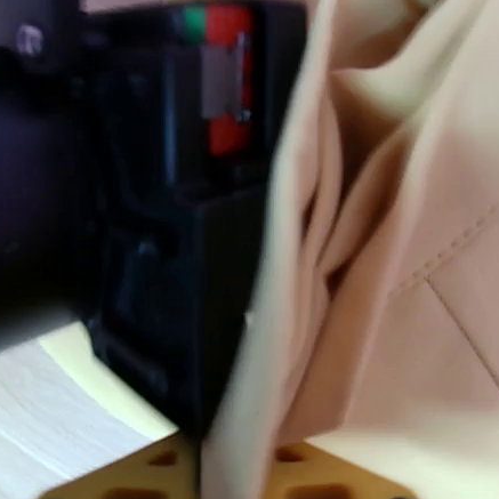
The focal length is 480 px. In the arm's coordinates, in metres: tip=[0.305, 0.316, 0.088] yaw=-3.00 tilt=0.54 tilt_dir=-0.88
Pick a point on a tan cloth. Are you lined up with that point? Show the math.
Tan cloth: pixel (456, 305)
Spot straight below the gripper: (290, 349)
Offset right in the image ≈ 0.056 m
Offset up in the image ≈ 0.016 m
Image right, in the arm's axes = (cos(yaw), sin(yaw)) = (cos(-3.00), sin(-3.00)) = (-0.990, -0.141)
Image up, in the arm's axes = (-sin(yaw), cos(yaw)) = (0.141, -0.990)
Move = offset right × image right + offset up × image up = 0.056 × (-0.990, -0.141) + 0.016 × (0.141, -0.990) = (-0.053, -0.024) m
Target = tip + move = (0.305, 0.316) + (-0.053, -0.024) = (0.252, 0.292) m
Length of the move = √((-0.053)² + (-0.024)²) = 0.058 m
Lined up (within 0.02 m)? 0.058 ≥ 0.02, so no
